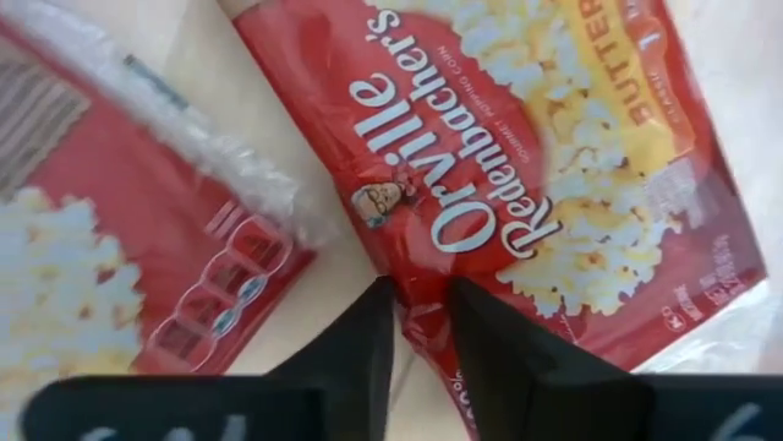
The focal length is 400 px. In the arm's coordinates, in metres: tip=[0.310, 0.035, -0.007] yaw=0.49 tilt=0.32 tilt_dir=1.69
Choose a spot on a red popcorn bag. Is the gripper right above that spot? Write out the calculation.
Red popcorn bag: pixel (502, 118)
Going straight down, the gripper lands at: (426, 290)
Offset right in the image ≈ 0.016 m
Offset up in the image ≈ 0.046 m
Image right, in the arm's axes = (cos(yaw), sin(yaw)) = (cos(0.49), sin(0.49)) = (0.882, 0.471)
Image up, in the arm's axes = (-sin(yaw), cos(yaw)) = (-0.471, 0.882)
Move = offset right * image right + offset up * image up = 0.016 * (0.882, 0.471) + 0.046 * (-0.471, 0.882) = (-0.008, 0.048) m
Goal = tip + move = (0.310, 0.035) + (-0.008, 0.048) = (0.302, 0.083) m
Distance to move = sqrt((-0.008)^2 + 0.048^2) = 0.049 m
Lined up (within 0.02 m)? 0.049 >= 0.02, so no
